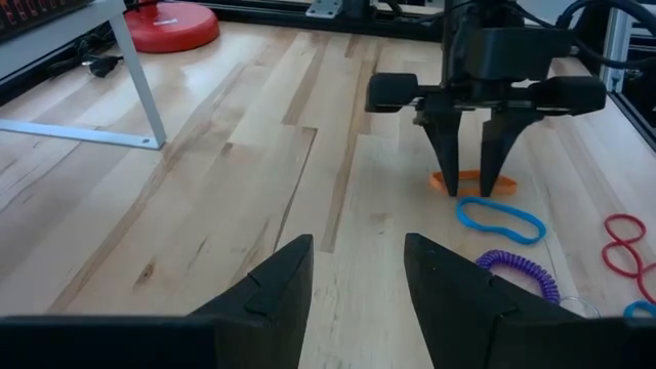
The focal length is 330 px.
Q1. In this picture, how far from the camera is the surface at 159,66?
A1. 46.1cm

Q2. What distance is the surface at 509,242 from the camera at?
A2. 26.4cm

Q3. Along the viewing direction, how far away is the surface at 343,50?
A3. 51.4cm

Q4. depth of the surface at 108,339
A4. 3.5cm

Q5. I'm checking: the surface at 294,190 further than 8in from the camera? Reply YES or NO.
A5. YES

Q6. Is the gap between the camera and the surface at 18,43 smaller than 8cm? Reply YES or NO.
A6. NO

